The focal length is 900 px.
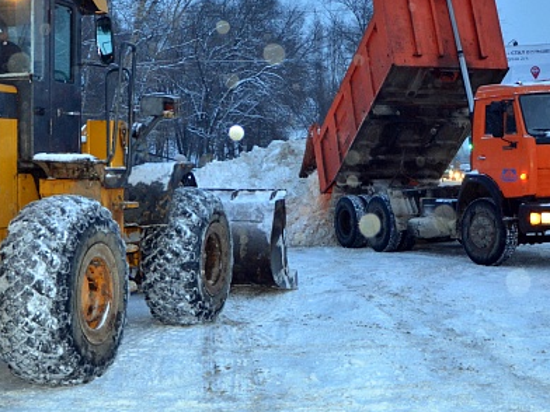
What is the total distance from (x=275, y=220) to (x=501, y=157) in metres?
4.02

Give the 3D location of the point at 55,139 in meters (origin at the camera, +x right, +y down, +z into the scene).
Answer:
(-1.63, -0.49, 6.56)

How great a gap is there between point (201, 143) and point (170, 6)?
786cm

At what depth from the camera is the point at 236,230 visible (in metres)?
9.89

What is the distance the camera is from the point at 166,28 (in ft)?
80.0

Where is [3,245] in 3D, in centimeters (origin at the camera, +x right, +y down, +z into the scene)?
(-167, 25, 542)

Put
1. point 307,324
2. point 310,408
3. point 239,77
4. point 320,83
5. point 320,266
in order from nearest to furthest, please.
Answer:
point 310,408 < point 307,324 < point 320,266 < point 239,77 < point 320,83

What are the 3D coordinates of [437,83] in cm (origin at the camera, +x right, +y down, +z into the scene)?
(240, -184, 1358)

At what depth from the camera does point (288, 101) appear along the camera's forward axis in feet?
107

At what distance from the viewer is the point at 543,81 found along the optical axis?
12.9 m

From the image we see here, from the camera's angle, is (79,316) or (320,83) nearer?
(79,316)

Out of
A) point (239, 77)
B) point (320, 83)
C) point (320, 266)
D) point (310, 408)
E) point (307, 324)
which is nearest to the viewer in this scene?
point (310, 408)

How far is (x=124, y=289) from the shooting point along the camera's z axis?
245 inches

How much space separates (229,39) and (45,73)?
24219 millimetres

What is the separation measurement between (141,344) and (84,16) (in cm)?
269

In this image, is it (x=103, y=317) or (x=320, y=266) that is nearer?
(x=103, y=317)

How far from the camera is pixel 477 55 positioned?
13.5 m

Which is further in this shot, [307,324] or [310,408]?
[307,324]

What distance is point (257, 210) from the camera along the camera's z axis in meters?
9.89

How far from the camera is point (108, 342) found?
604 cm

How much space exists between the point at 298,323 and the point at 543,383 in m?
2.67

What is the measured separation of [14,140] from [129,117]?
3.55 feet

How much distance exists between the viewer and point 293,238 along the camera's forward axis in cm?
1611
